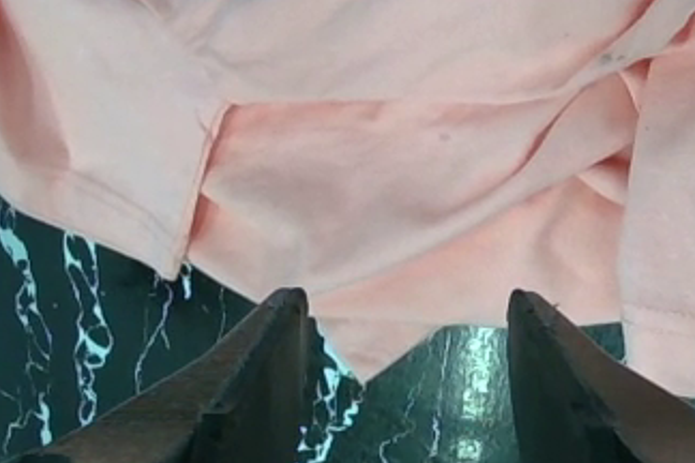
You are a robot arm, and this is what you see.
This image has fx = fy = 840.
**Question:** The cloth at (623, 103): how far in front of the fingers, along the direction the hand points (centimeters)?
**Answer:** About 12.3 centimeters

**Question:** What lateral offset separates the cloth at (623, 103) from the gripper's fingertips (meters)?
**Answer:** Right by 0.072 meters

